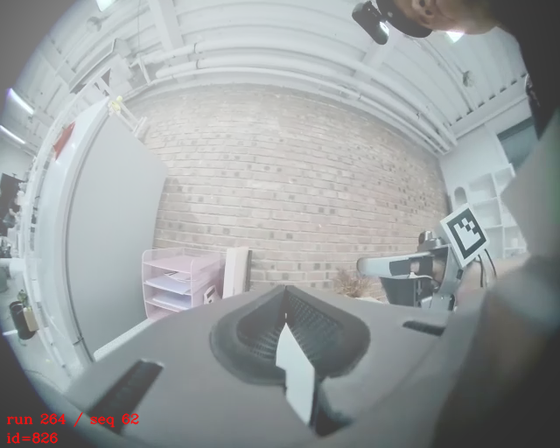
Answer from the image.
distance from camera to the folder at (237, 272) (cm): 48.1
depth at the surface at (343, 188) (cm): 85.7
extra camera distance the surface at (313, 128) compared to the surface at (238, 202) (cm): 15.3
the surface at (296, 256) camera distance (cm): 75.1
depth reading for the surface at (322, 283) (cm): 75.3
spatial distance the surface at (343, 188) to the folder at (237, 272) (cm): 83.1
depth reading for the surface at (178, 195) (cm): 69.0
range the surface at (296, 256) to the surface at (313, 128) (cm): 95.1
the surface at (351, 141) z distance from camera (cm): 93.7
